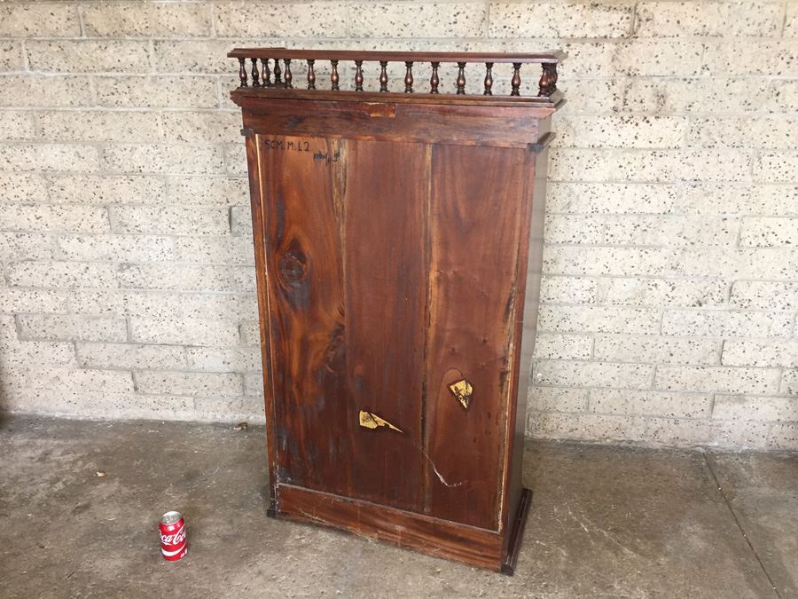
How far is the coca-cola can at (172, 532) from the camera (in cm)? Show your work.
Opposite edges: (169, 511), (176, 561)
True span: about 13.6 cm
Span in pixels = sqrt((176 - 169)^2 + (561 - 511)^2) = 50 px
Focal length: about 670 px
Depth = focal length * true span / span in pixels = 670 * 13.6 / 50 = 182.2 cm
